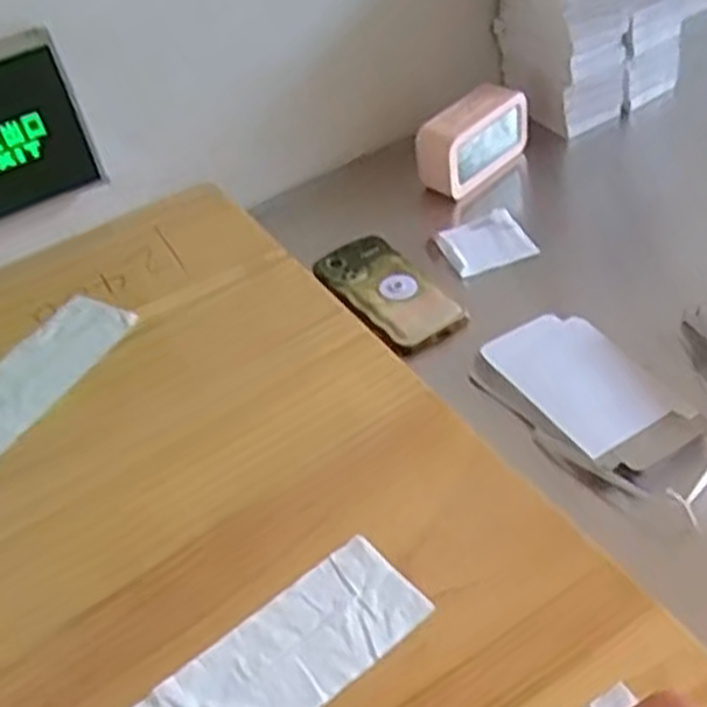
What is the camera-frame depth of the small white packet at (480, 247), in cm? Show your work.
Edge pixels: (446, 260), (523, 229)
True size across the view ~ 8.4 cm
Size in pixels = sqrt((523 - 446)**2 + (260 - 229)**2) = 83 px
Focal length ~ 930 px
Distance from the camera = focal length * true size / size in pixels = 930 * 8.4 / 83 = 94.1 cm
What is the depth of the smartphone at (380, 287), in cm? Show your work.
Edge pixels: (339, 247), (440, 338)
True size across the view ~ 13.0 cm
Size in pixels = sqrt((440 - 339)**2 + (338 - 247)**2) = 136 px
Distance from the camera = focal length * true size / size in pixels = 930 * 13.0 / 136 = 88.9 cm
